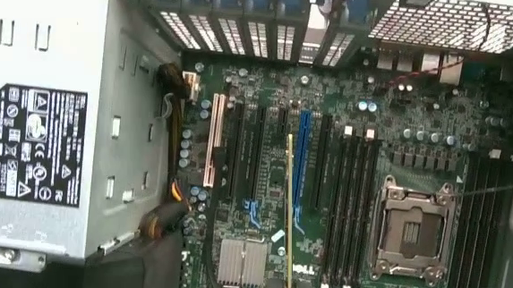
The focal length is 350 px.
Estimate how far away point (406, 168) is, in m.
0.337
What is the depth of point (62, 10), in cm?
18.8
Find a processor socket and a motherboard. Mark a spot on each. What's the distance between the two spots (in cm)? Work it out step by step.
Processor socket: pixel (412, 220), depth ≈ 33.7 cm
Motherboard: pixel (406, 157), depth ≈ 32.8 cm
Offset in the image plane ≈ 6.0 cm
Depth offset = 33.7 - 32.8 = 0.9 cm
Distance = sqrt(offset in the image plane^2 + depth offset^2) = sqrt(6.0^2 + 0.9^2) = 6.1 cm
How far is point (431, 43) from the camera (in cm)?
29.0
